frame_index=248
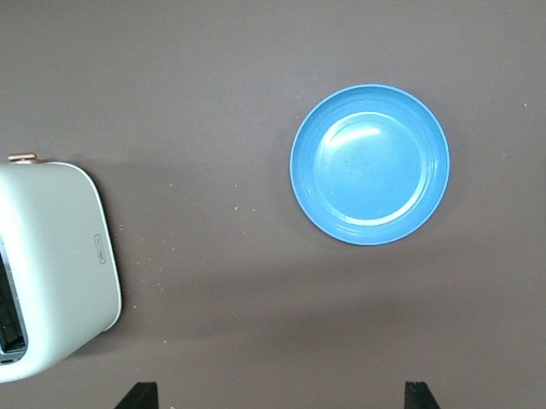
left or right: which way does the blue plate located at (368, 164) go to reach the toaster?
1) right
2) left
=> 2) left
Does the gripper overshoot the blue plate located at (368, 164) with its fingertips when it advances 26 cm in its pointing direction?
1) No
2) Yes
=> 1) No
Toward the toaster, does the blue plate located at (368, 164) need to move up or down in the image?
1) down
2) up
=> 1) down
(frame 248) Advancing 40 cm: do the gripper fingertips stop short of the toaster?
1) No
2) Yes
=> 1) No
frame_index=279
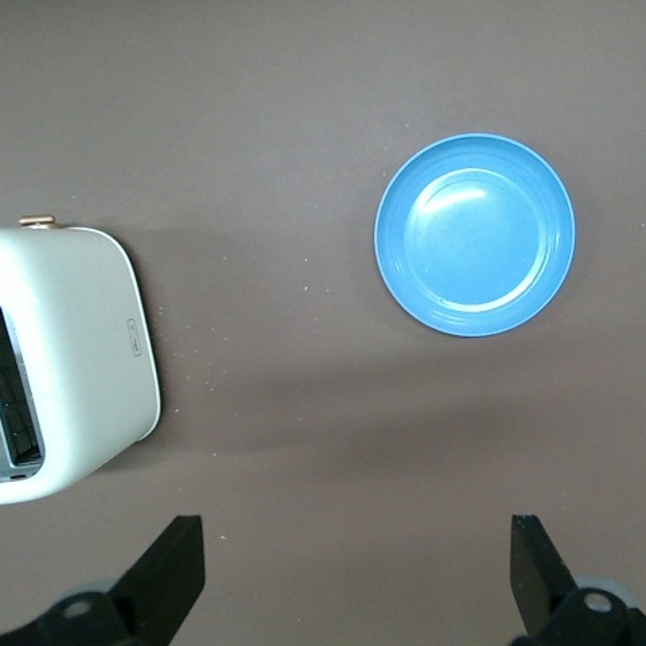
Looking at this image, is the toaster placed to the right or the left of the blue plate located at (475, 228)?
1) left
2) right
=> 1) left
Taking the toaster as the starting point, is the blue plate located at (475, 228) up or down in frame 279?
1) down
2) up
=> 2) up
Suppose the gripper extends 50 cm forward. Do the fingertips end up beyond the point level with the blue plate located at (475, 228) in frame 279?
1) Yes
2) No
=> 1) Yes
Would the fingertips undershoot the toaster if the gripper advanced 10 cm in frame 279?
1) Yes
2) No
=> 1) Yes
